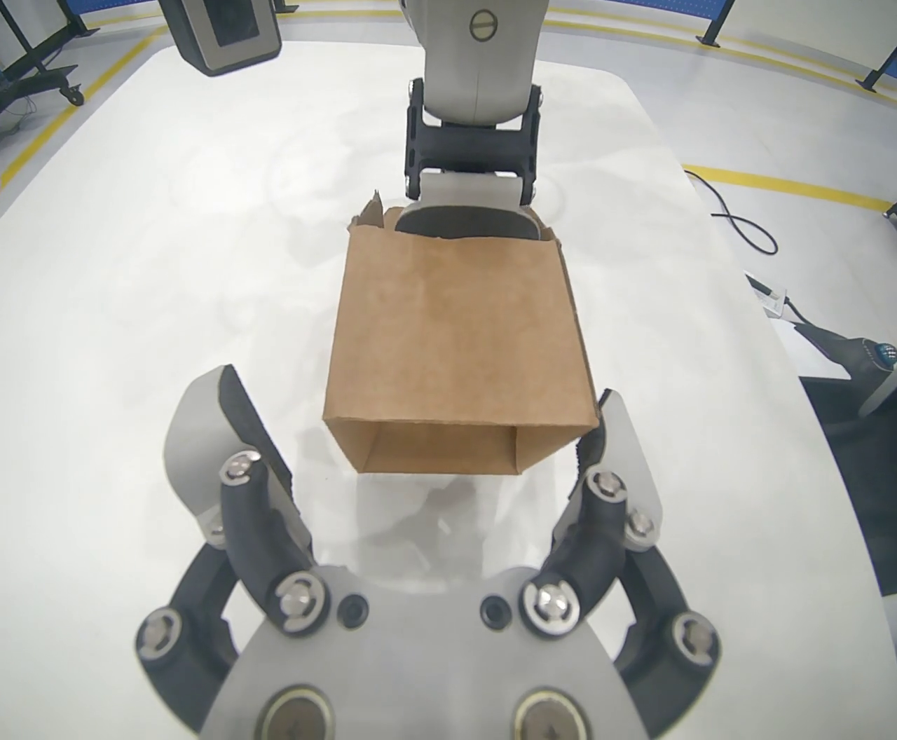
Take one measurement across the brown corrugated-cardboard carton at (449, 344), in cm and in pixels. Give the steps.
Actual size ≈ 8.0 cm
Endpoints: (336, 329), (587, 364)
Size in the image = √((587 - 336)² + (364 - 329)²) = 253 px
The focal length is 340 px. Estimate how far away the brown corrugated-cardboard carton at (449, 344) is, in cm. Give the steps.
Distance = focal length × actual size / size in the image = 340 × 8.0 / 253 = 10.8 cm
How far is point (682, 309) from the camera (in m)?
0.228
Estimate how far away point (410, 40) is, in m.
1.760
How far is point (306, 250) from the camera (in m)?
0.230
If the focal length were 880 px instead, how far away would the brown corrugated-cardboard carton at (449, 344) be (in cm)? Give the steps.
Distance = focal length × actual size / size in the image = 880 × 8.0 / 253 = 27.8 cm
